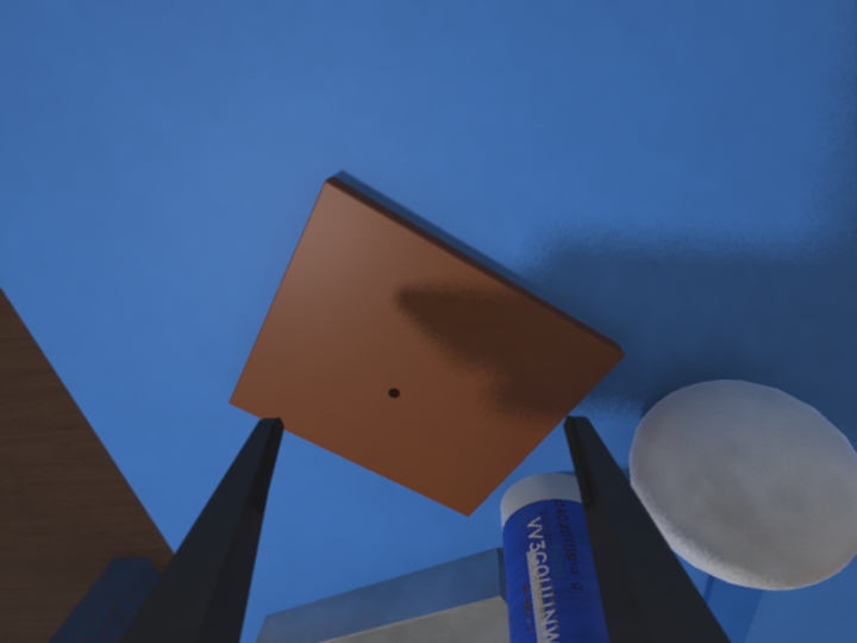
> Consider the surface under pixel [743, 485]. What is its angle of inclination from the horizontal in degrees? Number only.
50
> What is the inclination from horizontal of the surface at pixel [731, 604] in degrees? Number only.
0
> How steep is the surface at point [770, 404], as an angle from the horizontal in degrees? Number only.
88
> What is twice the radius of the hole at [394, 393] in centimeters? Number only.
0.5
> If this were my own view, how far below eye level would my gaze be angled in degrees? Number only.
62
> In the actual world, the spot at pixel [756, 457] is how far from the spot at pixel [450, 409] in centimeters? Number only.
10.1
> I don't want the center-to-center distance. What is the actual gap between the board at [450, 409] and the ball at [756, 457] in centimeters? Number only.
2.0
